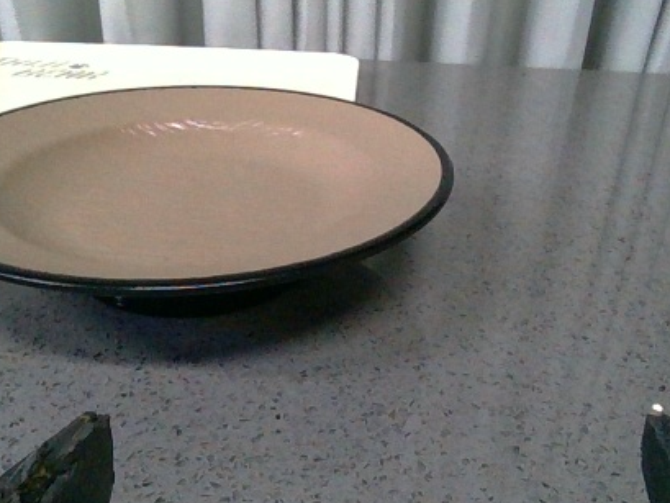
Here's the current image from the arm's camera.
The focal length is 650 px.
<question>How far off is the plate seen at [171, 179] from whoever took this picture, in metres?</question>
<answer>0.326 m</answer>
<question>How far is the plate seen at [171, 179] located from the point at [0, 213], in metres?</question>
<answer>0.093 m</answer>
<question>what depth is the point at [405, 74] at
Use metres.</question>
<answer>0.663 m</answer>
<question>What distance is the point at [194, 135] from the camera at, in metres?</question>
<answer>0.358 m</answer>
